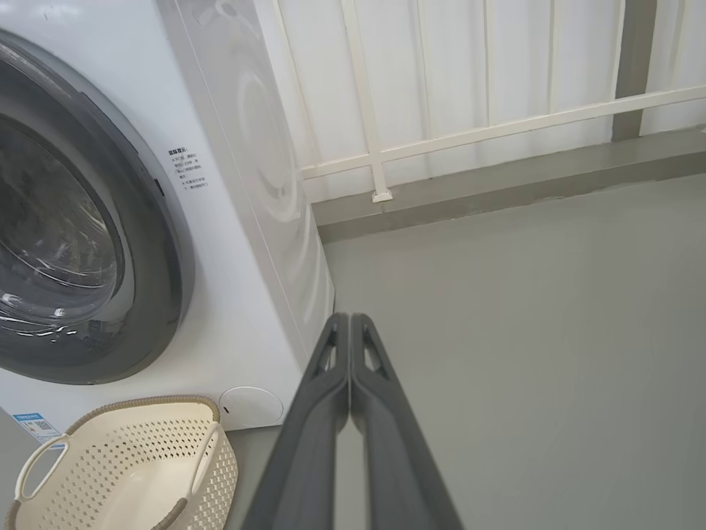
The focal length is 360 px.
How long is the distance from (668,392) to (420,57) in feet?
3.394

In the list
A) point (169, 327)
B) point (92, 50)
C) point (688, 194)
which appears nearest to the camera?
point (92, 50)

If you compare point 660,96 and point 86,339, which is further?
point 660,96

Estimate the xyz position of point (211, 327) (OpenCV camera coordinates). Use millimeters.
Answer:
(-198, 88, 500)

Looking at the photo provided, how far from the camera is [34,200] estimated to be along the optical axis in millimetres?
449

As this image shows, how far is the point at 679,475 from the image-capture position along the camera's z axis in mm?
434

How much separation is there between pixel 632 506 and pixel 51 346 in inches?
30.50

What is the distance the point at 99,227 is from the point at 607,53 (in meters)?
1.393

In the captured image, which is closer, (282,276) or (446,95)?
(282,276)

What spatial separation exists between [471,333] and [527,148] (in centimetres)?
85.7

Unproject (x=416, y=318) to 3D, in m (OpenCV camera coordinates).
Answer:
(0.141, 0.119, 0.812)

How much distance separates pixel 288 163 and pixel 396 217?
0.608 meters

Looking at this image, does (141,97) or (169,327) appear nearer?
(141,97)

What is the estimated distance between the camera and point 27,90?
31.2cm

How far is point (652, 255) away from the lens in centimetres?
81.6

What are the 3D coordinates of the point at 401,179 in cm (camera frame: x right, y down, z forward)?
(18.0, -31.5, 134.0)

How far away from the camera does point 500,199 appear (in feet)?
3.833

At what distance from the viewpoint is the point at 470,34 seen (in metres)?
1.071

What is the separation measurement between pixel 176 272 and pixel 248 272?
0.084m

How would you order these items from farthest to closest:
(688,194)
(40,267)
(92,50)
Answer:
(688,194) → (40,267) → (92,50)

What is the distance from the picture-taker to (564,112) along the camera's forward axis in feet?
3.785

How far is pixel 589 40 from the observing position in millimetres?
1069

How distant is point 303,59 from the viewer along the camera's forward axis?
43.15 inches
